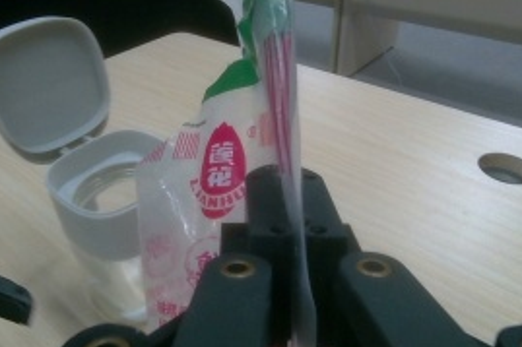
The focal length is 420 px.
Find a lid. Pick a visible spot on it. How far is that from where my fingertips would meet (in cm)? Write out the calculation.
Where the fingertips would meet: pixel (273, 193), depth: about 11.2 cm
Lid: pixel (39, 74), depth: about 24.7 cm
Forward = object depth - fingertip depth = 24.7 - 11.2 = 13.5 cm
Right of the fingertips: about -12.6 cm
Down from the fingertips: about -6.2 cm
Distance = sqrt(forward^2 + right^2 + down^2) = sqrt(13.5^2 + (-12.6)^2 + (-6.2)^2) = 19.5 cm
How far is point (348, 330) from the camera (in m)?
0.07
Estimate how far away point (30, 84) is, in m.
0.24
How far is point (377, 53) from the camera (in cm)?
203.0
